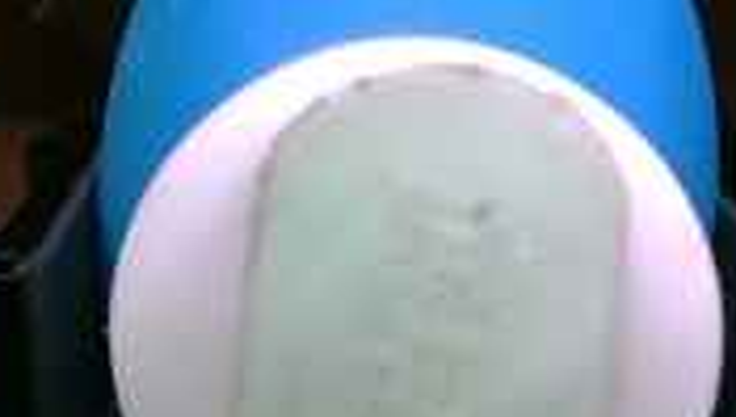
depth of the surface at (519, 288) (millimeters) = 65
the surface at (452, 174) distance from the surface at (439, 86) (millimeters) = 6
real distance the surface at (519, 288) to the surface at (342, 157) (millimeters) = 15
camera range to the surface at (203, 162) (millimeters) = 63
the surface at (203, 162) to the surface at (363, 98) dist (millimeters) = 12
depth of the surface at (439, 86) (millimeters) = 61
